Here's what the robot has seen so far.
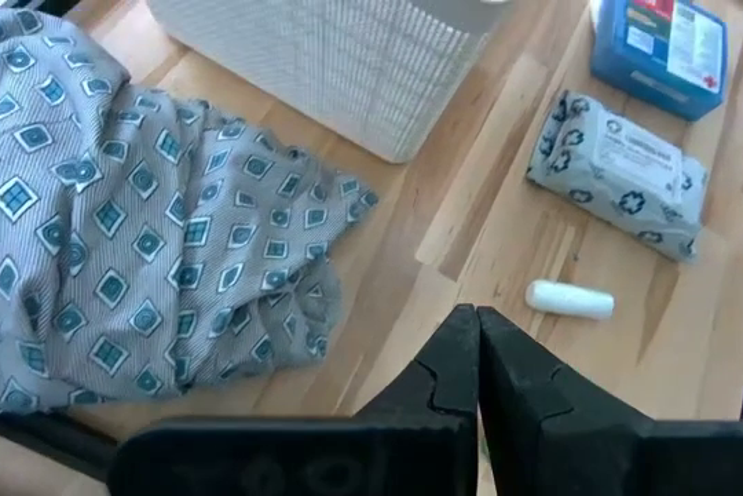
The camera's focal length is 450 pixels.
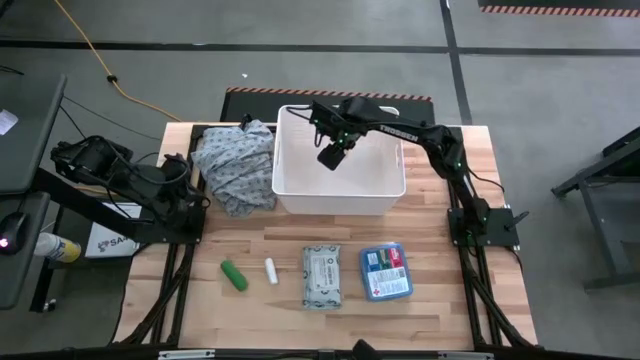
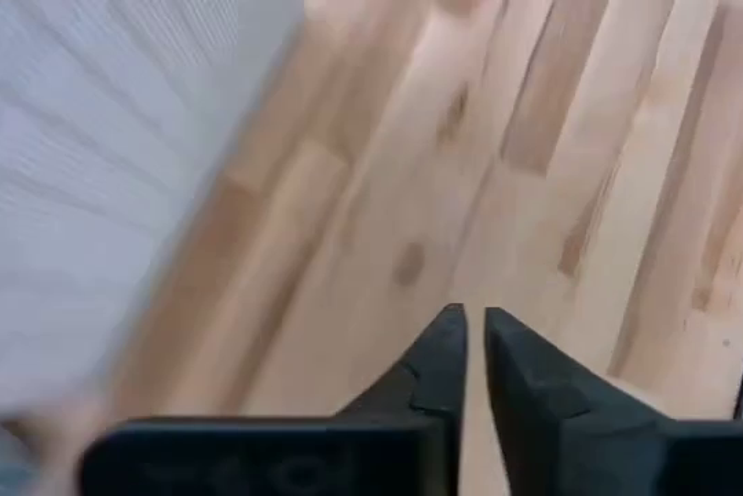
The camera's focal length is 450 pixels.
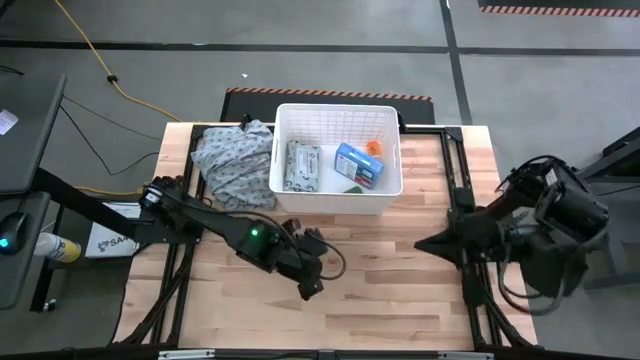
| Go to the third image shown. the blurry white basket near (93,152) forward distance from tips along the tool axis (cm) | 10 |
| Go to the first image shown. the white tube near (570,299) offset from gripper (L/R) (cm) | 11 to the right |
